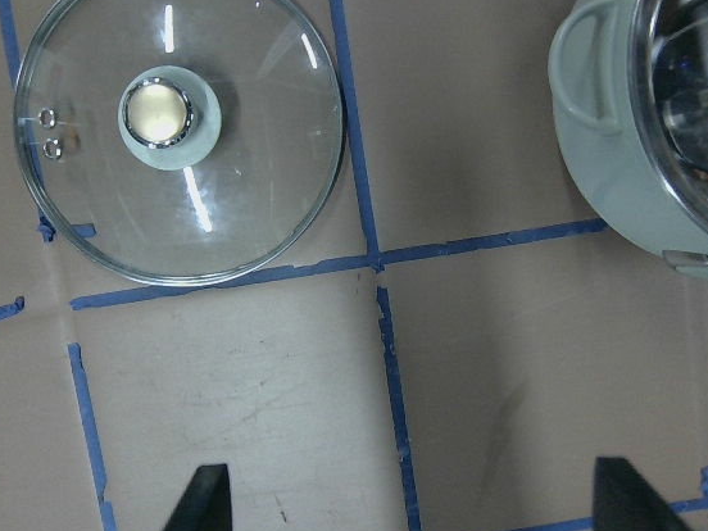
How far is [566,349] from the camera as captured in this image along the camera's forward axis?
0.462 metres

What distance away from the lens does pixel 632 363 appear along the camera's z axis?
18.24 inches

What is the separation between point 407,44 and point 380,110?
0.171 ft

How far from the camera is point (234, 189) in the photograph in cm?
44.7

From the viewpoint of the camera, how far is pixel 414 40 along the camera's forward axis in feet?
1.429

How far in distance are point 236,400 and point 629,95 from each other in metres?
0.344

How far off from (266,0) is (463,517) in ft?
1.397

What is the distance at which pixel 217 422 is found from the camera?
1.531 ft

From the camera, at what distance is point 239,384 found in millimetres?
463

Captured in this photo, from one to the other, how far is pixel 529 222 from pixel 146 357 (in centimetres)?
31.1

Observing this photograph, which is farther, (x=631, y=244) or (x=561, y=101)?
(x=631, y=244)

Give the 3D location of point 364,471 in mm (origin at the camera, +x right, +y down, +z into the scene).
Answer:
(9, 163, 472)

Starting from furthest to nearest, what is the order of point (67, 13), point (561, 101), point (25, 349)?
point (25, 349) → point (67, 13) → point (561, 101)

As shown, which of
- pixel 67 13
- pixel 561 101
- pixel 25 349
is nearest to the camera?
pixel 561 101

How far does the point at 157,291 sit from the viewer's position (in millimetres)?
455

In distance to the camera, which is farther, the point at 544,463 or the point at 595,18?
the point at 544,463

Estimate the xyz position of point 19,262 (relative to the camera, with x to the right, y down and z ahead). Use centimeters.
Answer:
(-25.3, -0.2, 45.2)

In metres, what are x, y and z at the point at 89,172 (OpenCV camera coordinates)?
(-0.197, -0.069, 0.445)

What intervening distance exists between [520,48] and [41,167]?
14.43 inches

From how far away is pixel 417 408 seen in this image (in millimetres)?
466

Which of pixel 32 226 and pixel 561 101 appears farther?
pixel 32 226

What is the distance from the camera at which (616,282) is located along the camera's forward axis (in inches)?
17.95

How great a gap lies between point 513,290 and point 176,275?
0.847ft
